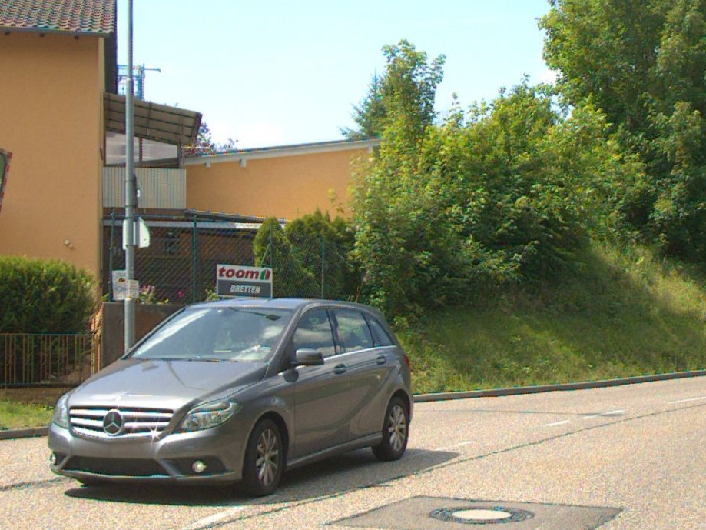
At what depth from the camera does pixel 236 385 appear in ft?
33.4

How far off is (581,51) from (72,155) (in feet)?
61.7

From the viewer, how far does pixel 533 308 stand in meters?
27.5

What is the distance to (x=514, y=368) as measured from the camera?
2423 centimetres

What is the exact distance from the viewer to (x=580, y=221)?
29.5m

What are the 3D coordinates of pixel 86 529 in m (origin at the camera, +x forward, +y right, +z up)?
(8.46, -1.79, -1.69)

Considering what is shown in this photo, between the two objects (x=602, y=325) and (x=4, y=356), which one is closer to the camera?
(x=4, y=356)

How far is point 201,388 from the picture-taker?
1014cm

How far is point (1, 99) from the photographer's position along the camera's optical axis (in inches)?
998

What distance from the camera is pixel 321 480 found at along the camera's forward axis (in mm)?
10912

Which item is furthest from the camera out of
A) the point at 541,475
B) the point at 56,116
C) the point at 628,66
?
the point at 628,66

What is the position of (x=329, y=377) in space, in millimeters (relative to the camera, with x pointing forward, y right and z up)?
(11135, -206, -959)

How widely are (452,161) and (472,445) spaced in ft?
55.3

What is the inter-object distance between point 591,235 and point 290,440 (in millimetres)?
24434

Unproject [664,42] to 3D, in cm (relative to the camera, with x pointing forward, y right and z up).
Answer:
(3361, 853, 580)

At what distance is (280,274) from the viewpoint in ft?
72.0

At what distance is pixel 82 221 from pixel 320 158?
10.4m

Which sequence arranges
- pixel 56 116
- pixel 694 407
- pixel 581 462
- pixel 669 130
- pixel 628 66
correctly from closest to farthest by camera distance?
1. pixel 581 462
2. pixel 694 407
3. pixel 56 116
4. pixel 669 130
5. pixel 628 66

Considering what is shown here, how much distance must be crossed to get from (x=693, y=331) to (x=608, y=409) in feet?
49.0

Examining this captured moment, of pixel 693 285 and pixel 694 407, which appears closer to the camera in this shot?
pixel 694 407

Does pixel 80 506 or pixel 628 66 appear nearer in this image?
pixel 80 506

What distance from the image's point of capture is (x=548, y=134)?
106ft

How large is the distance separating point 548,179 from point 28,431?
1730 cm
